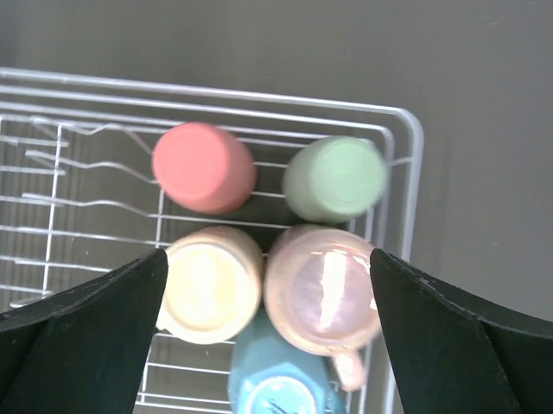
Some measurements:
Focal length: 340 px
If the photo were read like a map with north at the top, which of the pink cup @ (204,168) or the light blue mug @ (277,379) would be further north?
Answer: the pink cup
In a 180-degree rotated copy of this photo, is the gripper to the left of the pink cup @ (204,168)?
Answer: yes
